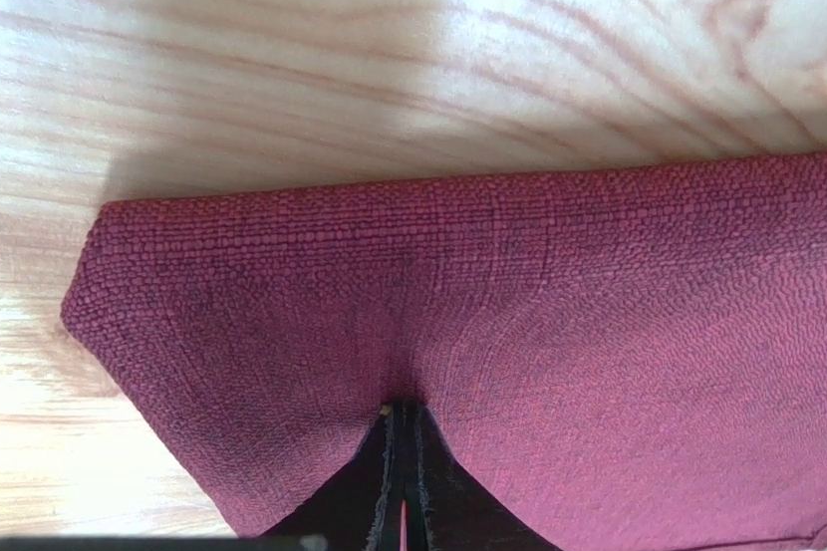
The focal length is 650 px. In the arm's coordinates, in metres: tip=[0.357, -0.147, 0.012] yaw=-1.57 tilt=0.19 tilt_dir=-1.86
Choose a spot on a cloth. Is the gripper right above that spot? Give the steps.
Cloth: at (698, 342)
Going straight down, the gripper lands at: (404, 412)
Offset right in the image: about 0.063 m
Offset up in the image: about 0.020 m
Image right, in the arm's axes = (cos(yaw), sin(yaw)) = (cos(-1.57), sin(-1.57)) = (0.001, -1.000)
Image up, in the arm's axes = (-sin(yaw), cos(yaw)) = (1.000, 0.001)
Move = offset right * image right + offset up * image up = 0.063 * (0.001, -1.000) + 0.020 * (1.000, 0.001) = (0.020, -0.063) m
Goal = tip + move = (0.357, -0.147) + (0.020, -0.063) = (0.377, -0.210) m
Length of the move = sqrt(0.020^2 + (-0.063)^2) = 0.066 m
Lined up (within 0.02 m)? 0.066 >= 0.02, so no
